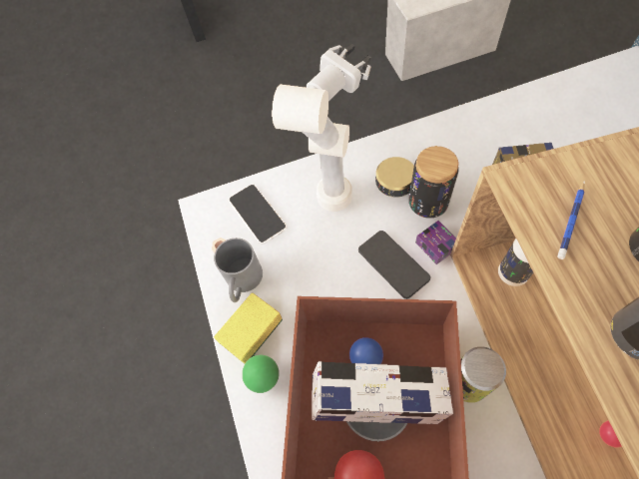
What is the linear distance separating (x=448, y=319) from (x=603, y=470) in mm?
323

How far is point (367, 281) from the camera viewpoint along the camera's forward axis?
36.95 inches

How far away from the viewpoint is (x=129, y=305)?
1804 millimetres

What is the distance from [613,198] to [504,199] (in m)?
0.142

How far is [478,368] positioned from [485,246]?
0.286 m

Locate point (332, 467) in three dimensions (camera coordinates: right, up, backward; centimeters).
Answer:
(2.2, -37.3, -79.2)

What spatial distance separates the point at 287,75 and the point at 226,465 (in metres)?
1.669

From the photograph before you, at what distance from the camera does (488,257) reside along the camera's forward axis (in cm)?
93.2

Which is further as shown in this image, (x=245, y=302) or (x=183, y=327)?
(x=183, y=327)

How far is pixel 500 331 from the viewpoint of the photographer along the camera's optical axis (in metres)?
0.866

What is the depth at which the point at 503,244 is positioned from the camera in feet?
3.090

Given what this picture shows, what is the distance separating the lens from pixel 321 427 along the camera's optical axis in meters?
0.821

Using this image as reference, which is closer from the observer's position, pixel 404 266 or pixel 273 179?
pixel 404 266

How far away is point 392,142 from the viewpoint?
108.7cm

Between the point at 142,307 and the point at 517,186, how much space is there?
1.495m

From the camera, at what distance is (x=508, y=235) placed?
0.913m

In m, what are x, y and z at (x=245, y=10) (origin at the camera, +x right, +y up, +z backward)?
(-0.386, 1.188, -2.513)

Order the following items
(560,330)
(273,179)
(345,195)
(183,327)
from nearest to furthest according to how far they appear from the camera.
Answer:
(560,330) → (345,195) → (273,179) → (183,327)

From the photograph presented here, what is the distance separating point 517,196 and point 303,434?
20.27 inches

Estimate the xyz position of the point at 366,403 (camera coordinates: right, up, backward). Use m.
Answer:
(0.070, -0.243, -0.716)

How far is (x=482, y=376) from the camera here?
0.724m

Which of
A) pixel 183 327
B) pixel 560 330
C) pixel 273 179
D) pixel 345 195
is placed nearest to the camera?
pixel 560 330
